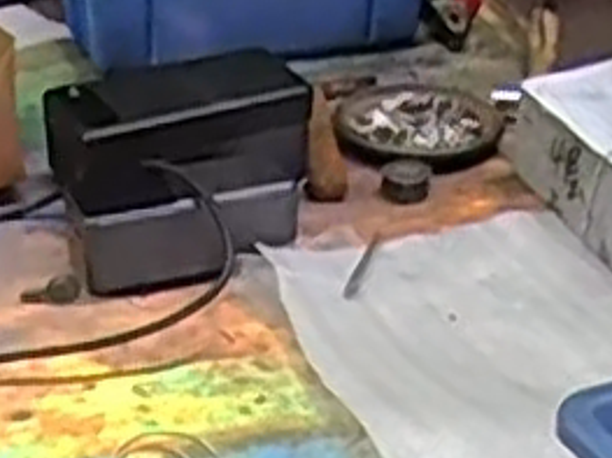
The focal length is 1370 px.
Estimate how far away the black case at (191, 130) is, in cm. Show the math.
Edge pixels: (47, 155), (308, 155)
Physical size ≈ 15.6 cm
Size in pixels = 308 - 47 = 261 px
Distance from the camera = focal length * physical size / size in pixels = 1370 * 15.6 / 261 = 81.9 cm
